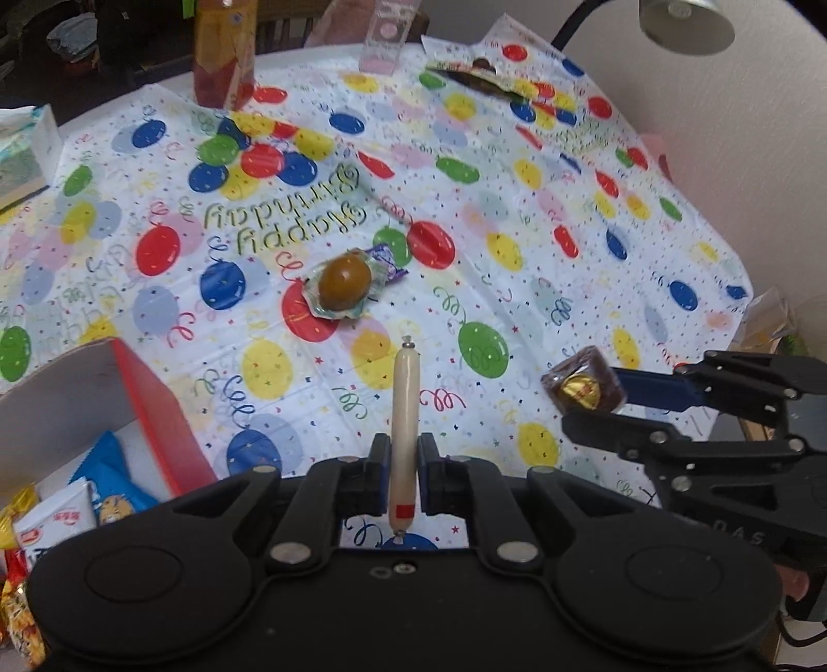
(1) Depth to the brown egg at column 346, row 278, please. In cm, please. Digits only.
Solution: 27.7
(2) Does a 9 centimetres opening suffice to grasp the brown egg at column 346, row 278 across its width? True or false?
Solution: true
